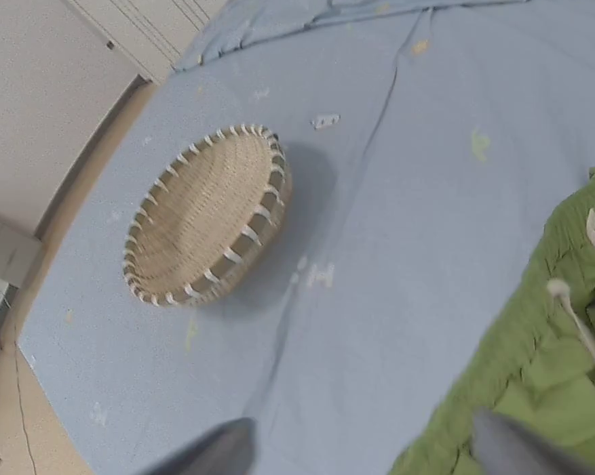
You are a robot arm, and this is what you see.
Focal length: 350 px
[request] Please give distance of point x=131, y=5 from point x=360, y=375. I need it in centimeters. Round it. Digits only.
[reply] 203
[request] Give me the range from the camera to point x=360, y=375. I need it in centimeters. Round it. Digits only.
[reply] 30
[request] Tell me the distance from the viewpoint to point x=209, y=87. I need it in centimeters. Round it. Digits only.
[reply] 85
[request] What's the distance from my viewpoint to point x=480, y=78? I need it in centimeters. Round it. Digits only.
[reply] 38
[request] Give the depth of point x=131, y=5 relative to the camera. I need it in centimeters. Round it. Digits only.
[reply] 155
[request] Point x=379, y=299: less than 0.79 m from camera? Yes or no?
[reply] Yes
